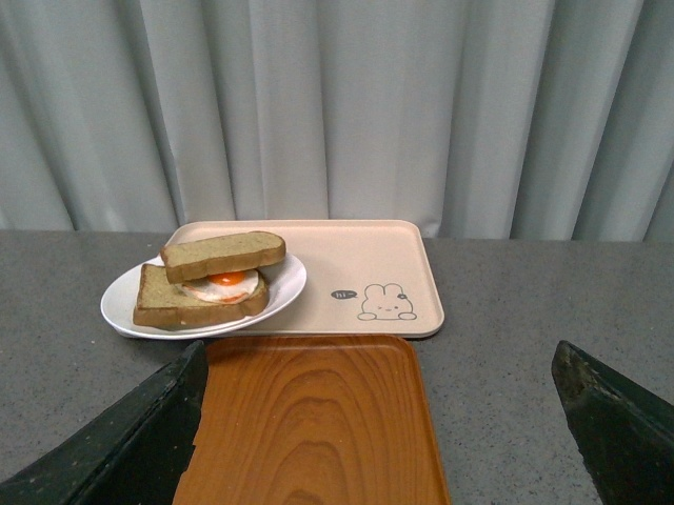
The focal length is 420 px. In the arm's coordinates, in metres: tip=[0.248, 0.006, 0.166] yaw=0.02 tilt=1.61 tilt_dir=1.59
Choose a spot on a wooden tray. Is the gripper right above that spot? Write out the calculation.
Wooden tray: pixel (311, 422)
Where the gripper would land: below the picture
Gap right in the picture ≈ -0.039 m
Gap up in the picture ≈ 0.177 m
Picture right, in the arm's axes = (cos(yaw), sin(yaw)) = (cos(0.02), sin(0.02)) = (1.000, 0.020)
Picture up, in the arm's axes = (-sin(yaw), cos(yaw)) = (-0.020, 1.000)
Move = gap right * picture right + gap up * picture up = -0.039 * (1.000, 0.020) + 0.177 * (-0.020, 1.000) = (-0.043, 0.176) m
Goal = tip + move = (0.248, 0.006) + (-0.043, 0.176) = (0.205, 0.182) m
Length of the move = sqrt((-0.043)^2 + 0.176^2) = 0.181 m
Lined up (within 0.02 m)? 0.181 >= 0.02, so no
